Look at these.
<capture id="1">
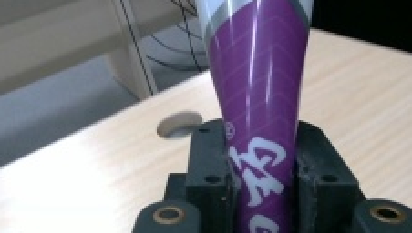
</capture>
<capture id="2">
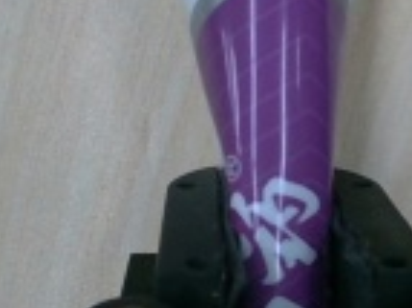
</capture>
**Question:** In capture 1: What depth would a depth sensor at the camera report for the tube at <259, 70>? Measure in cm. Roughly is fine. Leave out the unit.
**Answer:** 8

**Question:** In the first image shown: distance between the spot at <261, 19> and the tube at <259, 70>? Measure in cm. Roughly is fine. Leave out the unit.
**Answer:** 1

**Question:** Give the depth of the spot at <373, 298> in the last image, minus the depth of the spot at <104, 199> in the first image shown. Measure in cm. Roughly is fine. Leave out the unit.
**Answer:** -27

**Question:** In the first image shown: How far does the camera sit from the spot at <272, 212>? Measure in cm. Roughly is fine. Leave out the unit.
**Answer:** 8

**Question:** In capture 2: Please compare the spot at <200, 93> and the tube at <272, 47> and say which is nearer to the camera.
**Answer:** tube at <272, 47>

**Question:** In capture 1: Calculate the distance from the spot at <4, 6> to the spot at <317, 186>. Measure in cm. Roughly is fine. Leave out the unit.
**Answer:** 127

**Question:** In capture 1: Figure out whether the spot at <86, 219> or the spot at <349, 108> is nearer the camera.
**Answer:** spot at <86, 219>

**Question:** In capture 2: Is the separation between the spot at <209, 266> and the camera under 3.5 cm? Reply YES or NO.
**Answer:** NO

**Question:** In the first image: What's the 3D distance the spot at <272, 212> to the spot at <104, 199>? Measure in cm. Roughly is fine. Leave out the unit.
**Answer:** 28

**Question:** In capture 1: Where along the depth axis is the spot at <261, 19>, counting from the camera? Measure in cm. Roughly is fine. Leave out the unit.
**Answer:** 8

